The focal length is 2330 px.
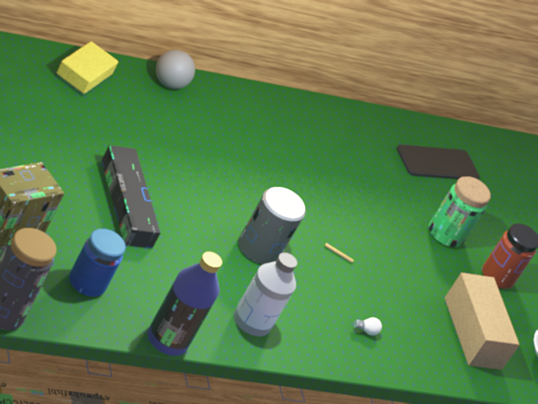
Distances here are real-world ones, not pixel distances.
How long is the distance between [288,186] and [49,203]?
64.3 centimetres

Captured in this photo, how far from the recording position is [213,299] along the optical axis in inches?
135.78

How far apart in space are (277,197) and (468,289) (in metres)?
0.363

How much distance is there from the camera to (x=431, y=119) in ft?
13.916

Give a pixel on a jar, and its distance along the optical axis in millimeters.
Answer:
[97, 263], 3480 millimeters

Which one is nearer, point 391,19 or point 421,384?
point 421,384

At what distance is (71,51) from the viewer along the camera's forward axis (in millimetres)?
3948

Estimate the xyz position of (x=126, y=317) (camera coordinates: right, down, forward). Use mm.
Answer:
(-215, 175, 3531)

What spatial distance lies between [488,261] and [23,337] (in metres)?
0.915

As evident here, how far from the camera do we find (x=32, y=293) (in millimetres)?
3359

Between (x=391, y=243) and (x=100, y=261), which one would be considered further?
(x=391, y=243)

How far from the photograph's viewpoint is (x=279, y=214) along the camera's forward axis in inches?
144.93

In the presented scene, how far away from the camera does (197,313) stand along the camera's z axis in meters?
3.456

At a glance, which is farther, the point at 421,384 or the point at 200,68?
the point at 200,68

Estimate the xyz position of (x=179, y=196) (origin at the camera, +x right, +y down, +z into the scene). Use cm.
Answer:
(-14.5, -0.9, 378.9)

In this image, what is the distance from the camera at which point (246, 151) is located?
12.949 feet

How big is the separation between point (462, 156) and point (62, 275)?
0.941m

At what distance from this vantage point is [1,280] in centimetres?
334.9
